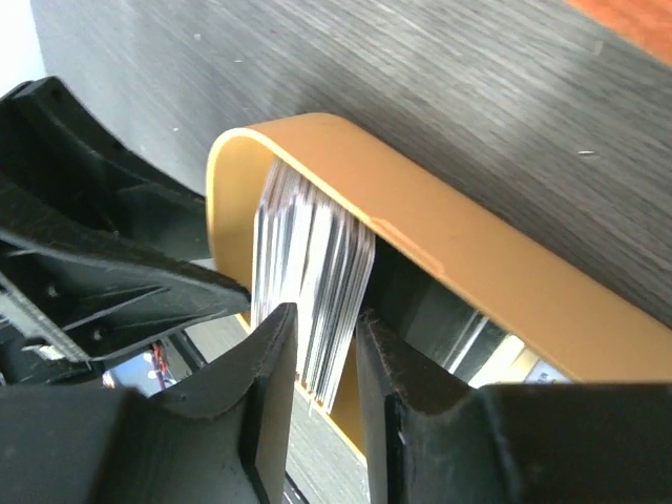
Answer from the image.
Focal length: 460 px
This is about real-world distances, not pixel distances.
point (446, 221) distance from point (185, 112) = 20 centimeters
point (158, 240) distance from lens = 23 centimeters
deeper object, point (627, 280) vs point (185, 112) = point (185, 112)
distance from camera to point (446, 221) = 13 centimeters
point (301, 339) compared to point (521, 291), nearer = point (521, 291)
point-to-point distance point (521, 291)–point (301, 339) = 8 centimeters
